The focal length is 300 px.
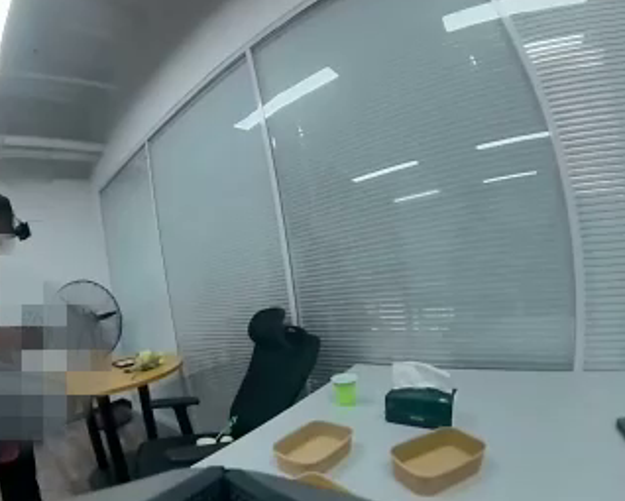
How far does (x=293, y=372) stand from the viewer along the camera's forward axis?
3.534 ft

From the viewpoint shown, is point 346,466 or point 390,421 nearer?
point 346,466

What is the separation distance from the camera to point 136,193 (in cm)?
227.1

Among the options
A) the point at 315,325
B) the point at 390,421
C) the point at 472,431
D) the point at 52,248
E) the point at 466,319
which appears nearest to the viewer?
the point at 472,431

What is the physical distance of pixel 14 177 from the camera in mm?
2141

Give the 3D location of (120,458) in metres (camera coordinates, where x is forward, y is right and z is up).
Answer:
(1.155, -1.052, -1.166)

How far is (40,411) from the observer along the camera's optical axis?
0.295 feet

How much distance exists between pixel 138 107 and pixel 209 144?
114.7cm

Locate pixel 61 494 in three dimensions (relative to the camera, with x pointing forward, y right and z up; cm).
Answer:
(97.7, -150.7, -148.0)

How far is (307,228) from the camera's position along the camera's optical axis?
54.42 inches

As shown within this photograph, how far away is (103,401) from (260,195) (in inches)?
56.55

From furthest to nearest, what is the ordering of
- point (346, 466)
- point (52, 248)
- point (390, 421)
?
point (52, 248), point (390, 421), point (346, 466)

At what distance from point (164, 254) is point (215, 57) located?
1.383m

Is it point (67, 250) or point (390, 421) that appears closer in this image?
point (390, 421)

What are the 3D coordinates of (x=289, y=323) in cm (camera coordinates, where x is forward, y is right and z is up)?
(140.0, -10.0, -34.5)

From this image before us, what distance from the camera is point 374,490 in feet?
1.330

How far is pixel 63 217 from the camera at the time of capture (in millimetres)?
2471

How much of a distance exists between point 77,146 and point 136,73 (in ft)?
3.021

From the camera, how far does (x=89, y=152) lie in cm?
251.9

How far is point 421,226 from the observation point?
112.1 cm

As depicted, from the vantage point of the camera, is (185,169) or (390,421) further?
(185,169)

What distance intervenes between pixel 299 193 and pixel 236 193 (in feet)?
1.358

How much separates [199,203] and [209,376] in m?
1.143
